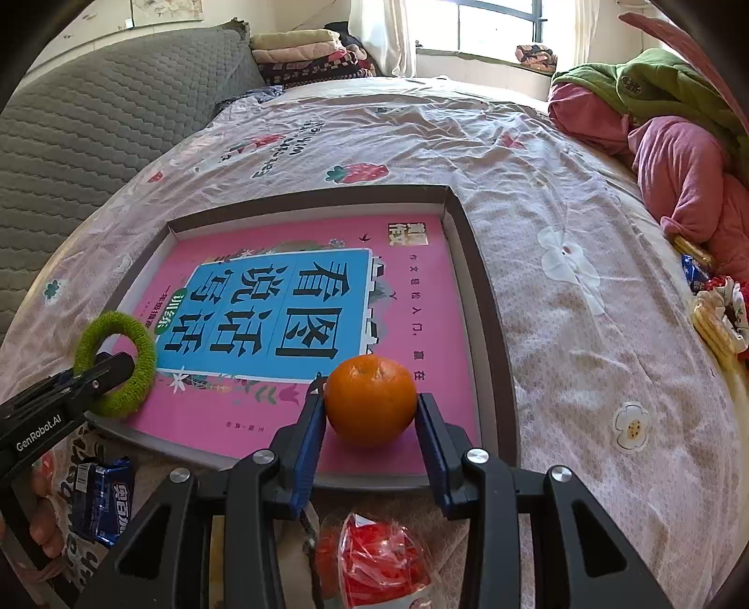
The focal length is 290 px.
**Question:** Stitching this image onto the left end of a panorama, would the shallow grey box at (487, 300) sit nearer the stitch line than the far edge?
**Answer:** Yes

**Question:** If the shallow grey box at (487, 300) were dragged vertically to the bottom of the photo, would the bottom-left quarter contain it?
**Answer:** No

